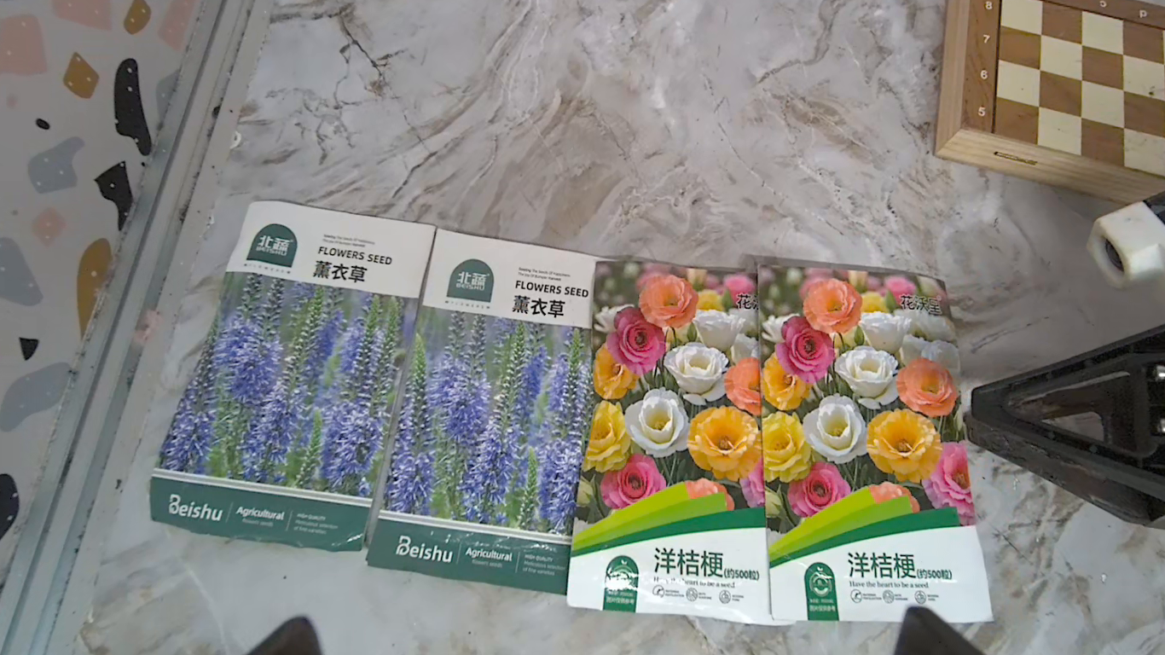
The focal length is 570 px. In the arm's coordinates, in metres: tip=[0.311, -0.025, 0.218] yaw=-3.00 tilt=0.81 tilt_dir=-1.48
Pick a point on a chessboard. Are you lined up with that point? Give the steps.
Chessboard: at (1102, 95)
Where the gripper would land, going straight down: (591, 569)
Error right in the image ≈ 0.308 m
Error up in the image ≈ 0.250 m
Image right, in the arm's axes = (cos(yaw), sin(yaw)) = (cos(-3.00), sin(-3.00)) = (-0.990, -0.141)
Image up, in the arm's axes = (-sin(yaw), cos(yaw)) = (0.141, -0.990)
Move = error right · image right + error up · image up = 0.308 · (-0.990, -0.141) + 0.250 · (0.141, -0.990) = (-0.270, -0.291) m
Target = tip + move = (0.311, -0.025) + (-0.270, -0.291) = (0.041, -0.316) m
Distance to move = √((-0.270)² + (-0.291)²) = 0.397 m
Lined up (within 0.02 m)? 0.397 ≥ 0.02, so no
